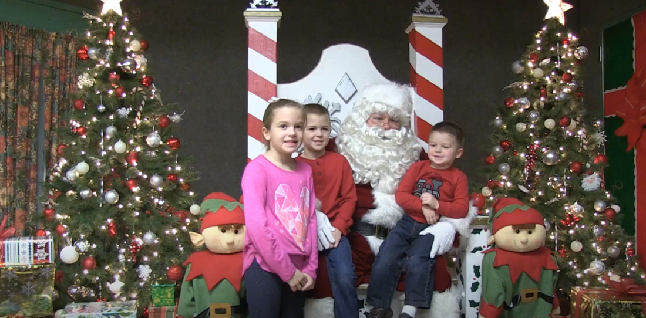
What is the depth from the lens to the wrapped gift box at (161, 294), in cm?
354.5
